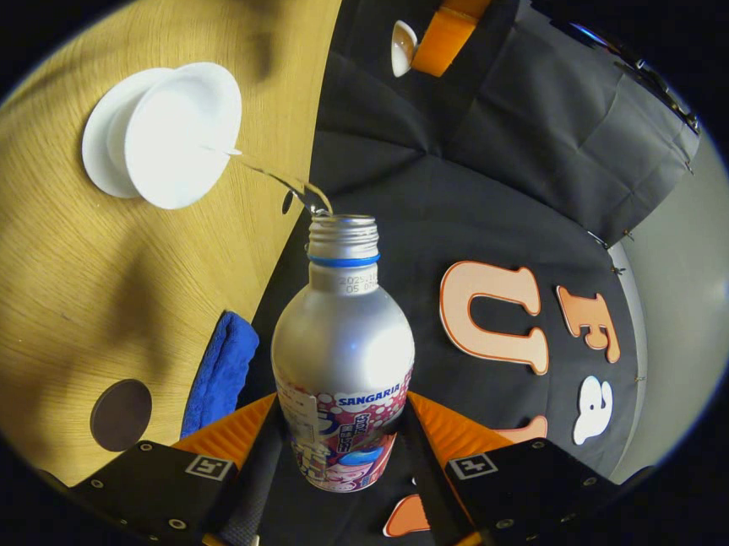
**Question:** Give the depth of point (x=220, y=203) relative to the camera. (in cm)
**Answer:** 24.3 cm.

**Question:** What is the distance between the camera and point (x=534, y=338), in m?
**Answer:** 0.486 m.

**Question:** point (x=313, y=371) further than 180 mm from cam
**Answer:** No.

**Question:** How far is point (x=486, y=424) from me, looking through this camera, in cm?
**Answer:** 37.0 cm.

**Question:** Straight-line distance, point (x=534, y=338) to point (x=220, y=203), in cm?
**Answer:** 62.5 cm.

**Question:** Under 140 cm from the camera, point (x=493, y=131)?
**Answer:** Yes.

